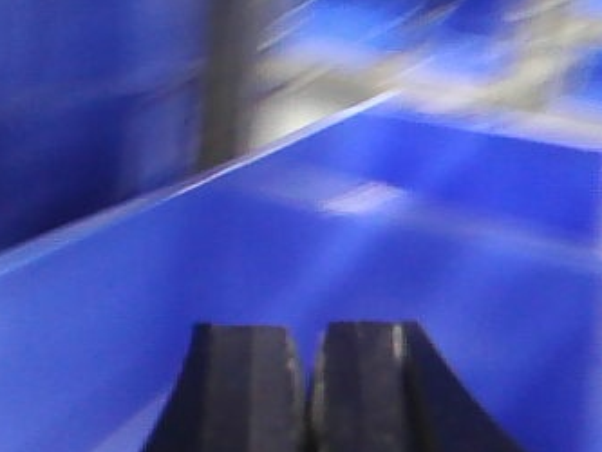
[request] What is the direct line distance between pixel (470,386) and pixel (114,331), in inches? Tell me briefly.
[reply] Best guess: 10.3 in.
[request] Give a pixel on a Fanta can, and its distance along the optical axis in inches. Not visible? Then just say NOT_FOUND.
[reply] NOT_FOUND
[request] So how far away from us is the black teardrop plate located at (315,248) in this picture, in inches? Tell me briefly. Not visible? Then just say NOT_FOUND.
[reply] NOT_FOUND
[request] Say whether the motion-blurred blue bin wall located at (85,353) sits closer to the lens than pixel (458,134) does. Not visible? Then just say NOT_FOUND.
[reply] Yep.
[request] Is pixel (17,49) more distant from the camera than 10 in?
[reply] Yep.
